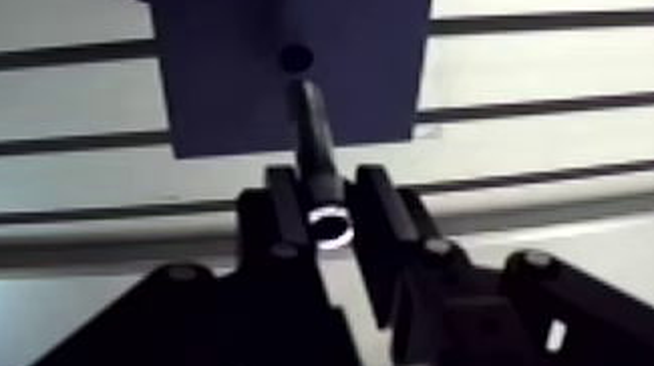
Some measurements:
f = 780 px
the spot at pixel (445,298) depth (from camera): 124 millimeters
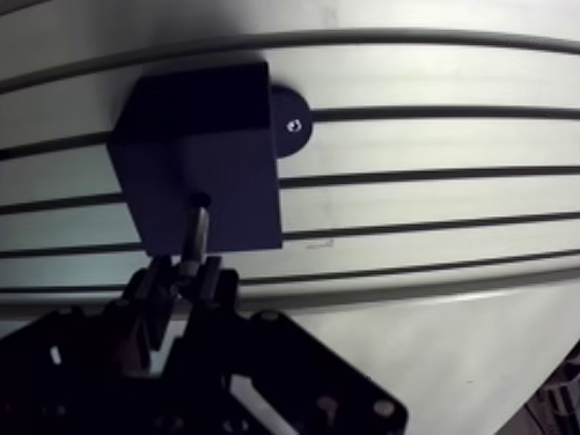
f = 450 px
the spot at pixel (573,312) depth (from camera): 414 millimeters
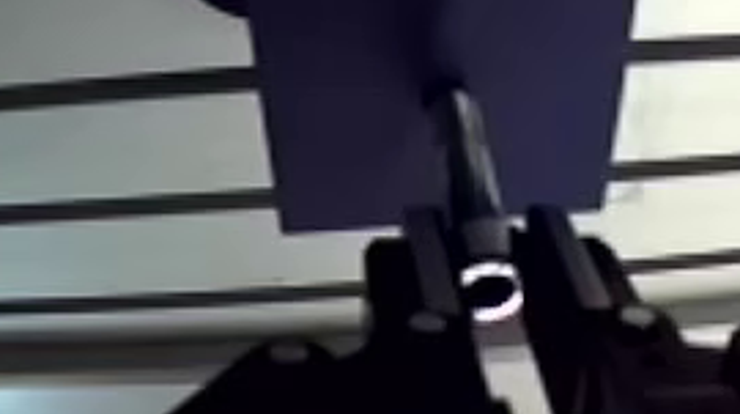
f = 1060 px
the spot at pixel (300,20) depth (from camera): 194 millimeters
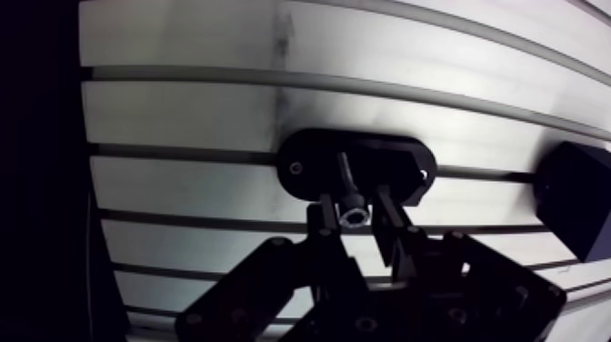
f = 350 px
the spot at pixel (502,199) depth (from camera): 245 millimeters
